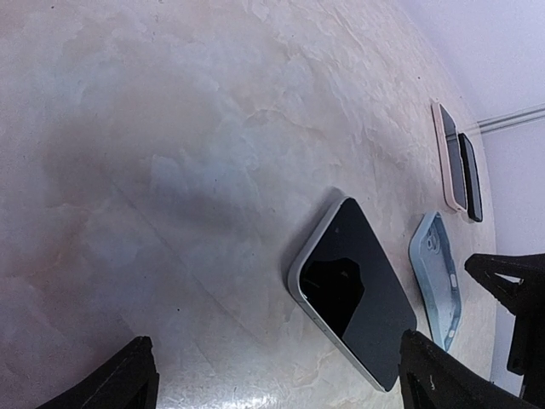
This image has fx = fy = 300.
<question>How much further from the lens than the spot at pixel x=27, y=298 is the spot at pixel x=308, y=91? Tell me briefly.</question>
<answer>The spot at pixel x=308, y=91 is farther by 11.2 cm.</answer>
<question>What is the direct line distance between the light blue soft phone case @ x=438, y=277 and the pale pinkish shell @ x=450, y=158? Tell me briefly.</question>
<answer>I'd say 16.1 cm.</answer>
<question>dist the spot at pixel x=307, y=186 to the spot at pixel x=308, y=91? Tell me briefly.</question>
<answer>It comes to 6.5 cm.</answer>
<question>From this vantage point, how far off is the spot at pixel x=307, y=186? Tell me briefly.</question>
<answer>That's 16.8 cm.</answer>
